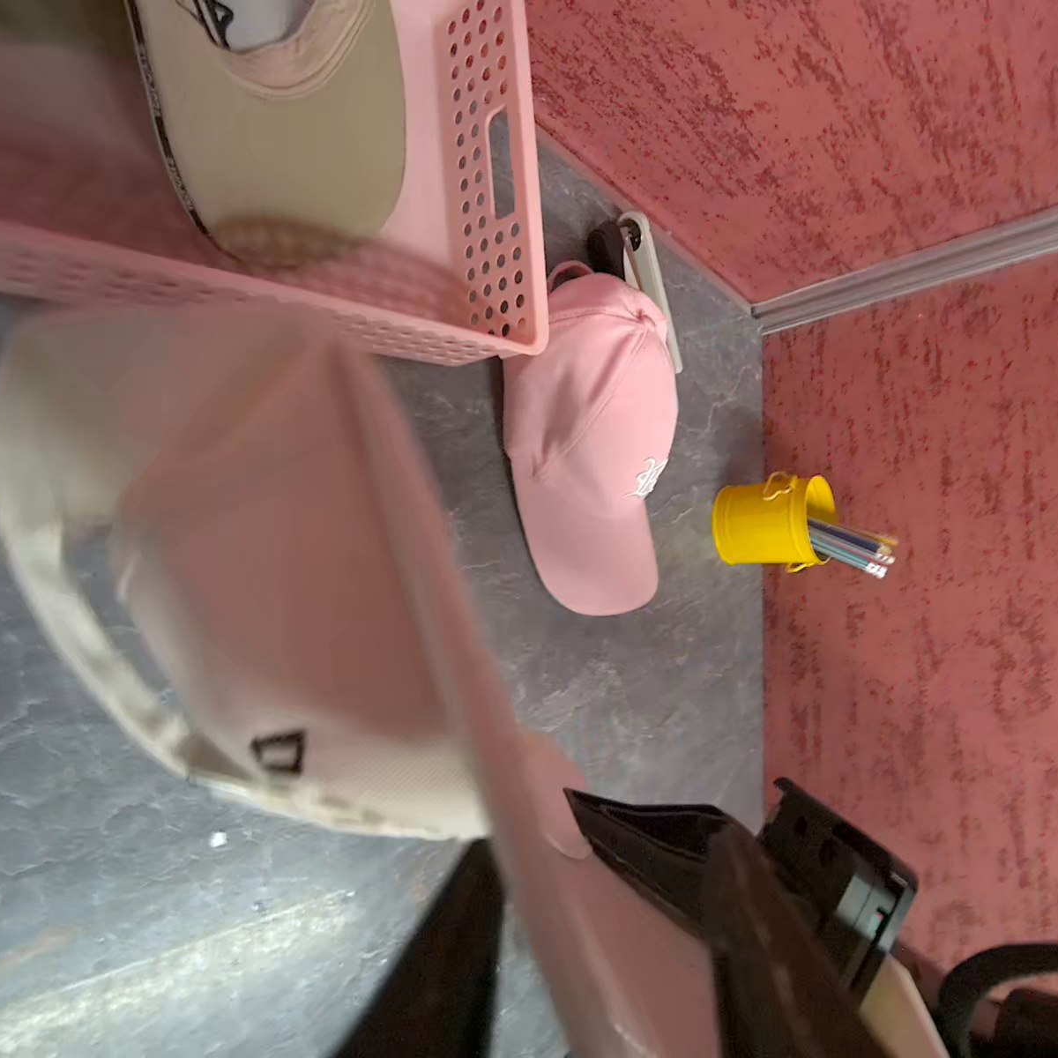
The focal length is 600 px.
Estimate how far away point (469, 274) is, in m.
0.431
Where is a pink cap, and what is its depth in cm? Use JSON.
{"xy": [590, 439], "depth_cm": 44.3}
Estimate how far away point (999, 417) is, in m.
0.695
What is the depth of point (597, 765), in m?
0.537
